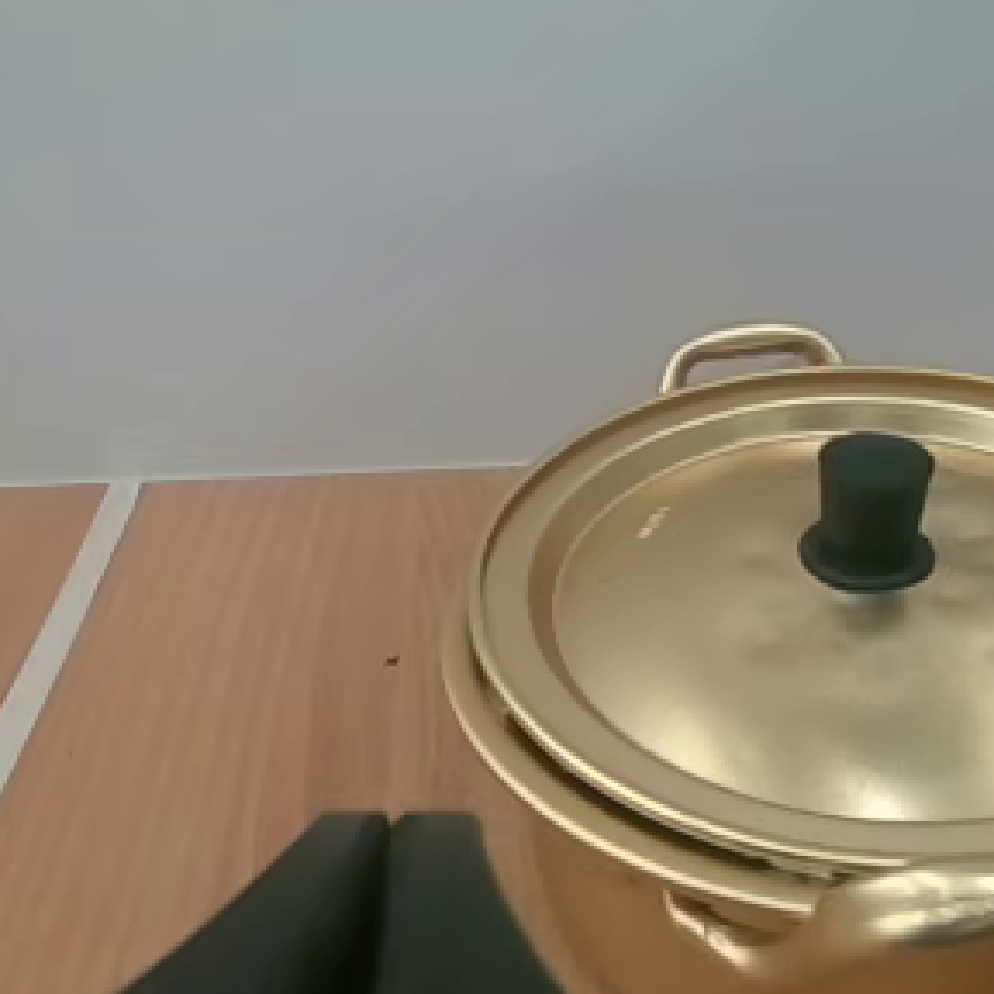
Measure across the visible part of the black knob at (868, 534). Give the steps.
Physical size: about 3.2 cm
Opposite edges: (868, 433), (868, 591)
Apparent size = 591 - 433 = 158 px
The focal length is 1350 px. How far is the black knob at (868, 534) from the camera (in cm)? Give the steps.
Distance from the camera = focal length * physical size / apparent size = 1350 * 3.2 / 158 = 27.3 cm
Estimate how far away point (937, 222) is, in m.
0.446
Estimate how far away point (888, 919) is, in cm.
18.6
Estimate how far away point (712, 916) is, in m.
0.227
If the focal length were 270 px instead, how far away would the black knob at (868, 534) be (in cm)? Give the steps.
Distance from the camera = focal length * physical size / apparent size = 270 * 3.2 / 158 = 5.5 cm
